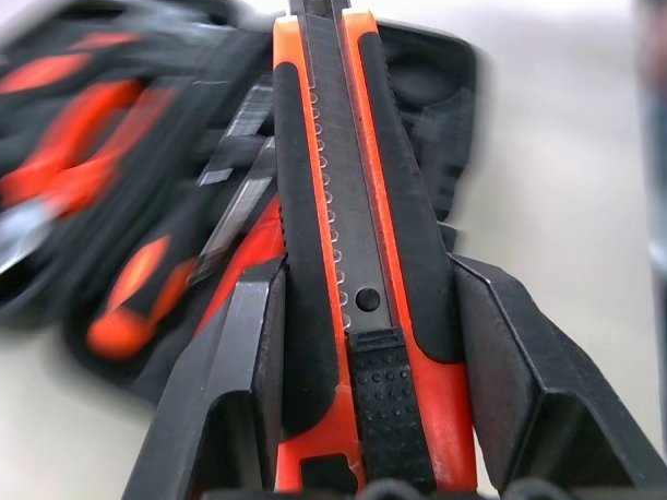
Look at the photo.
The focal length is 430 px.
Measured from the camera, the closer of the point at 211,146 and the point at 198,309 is the point at 198,309.
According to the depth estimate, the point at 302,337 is 8.3 centimetres from the camera.
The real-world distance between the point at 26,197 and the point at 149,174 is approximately 5.8 centimetres.
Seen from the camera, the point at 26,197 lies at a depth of 20.3 centimetres.
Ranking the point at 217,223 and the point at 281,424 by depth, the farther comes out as the point at 217,223.
